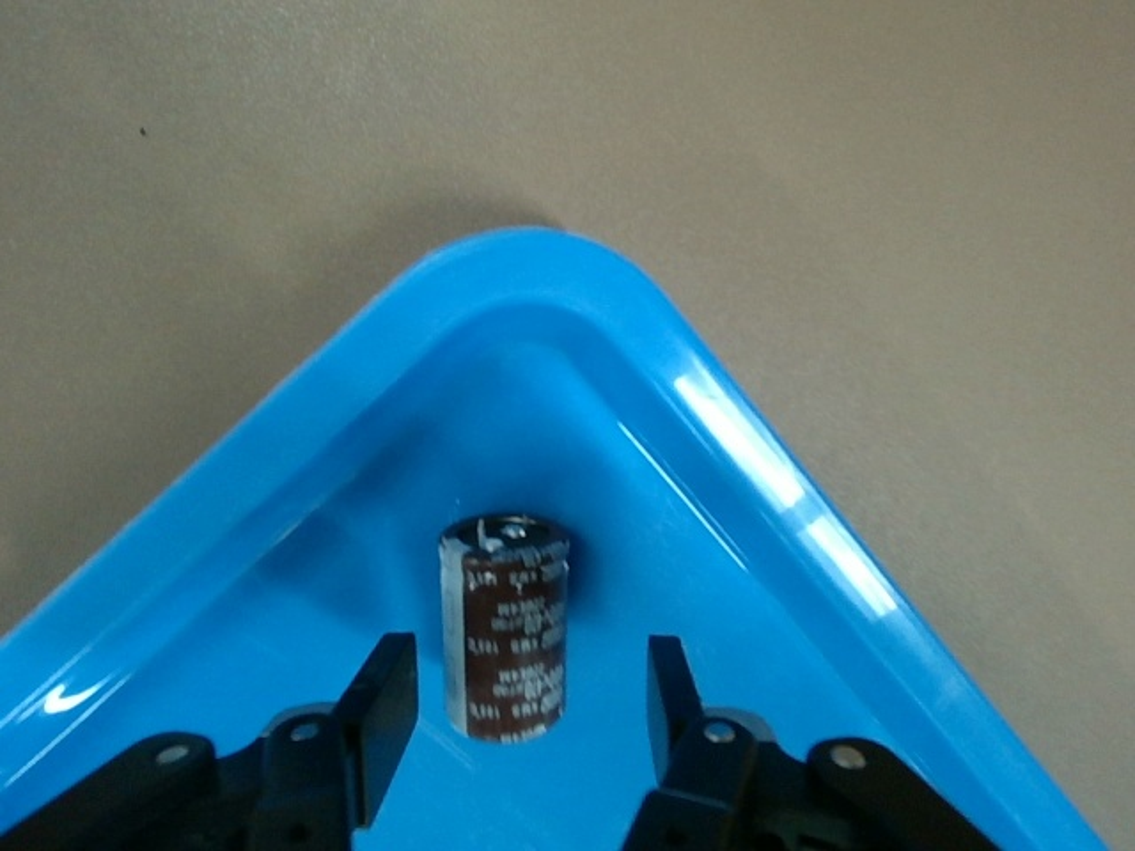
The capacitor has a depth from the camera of 15cm.
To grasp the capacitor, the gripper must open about 3cm.
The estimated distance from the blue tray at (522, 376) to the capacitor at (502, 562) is 5cm.
